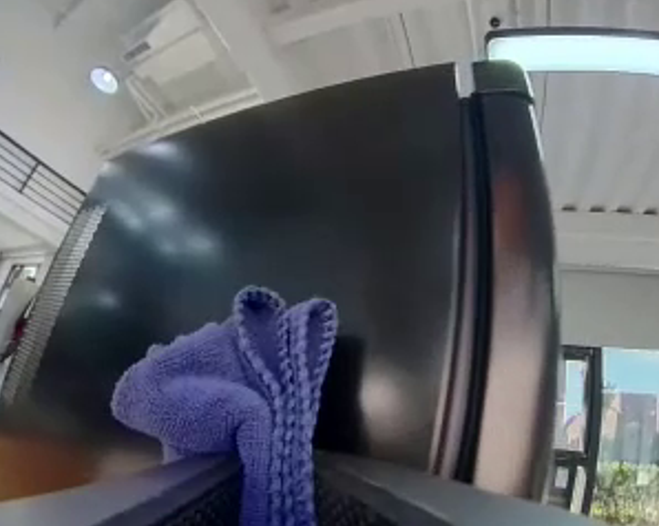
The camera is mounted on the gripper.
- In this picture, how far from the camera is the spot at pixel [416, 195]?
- approx. 0.147 m
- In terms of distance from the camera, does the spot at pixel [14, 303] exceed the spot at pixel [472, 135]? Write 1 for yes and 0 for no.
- 1
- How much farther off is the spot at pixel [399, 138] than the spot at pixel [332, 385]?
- approx. 0.047 m
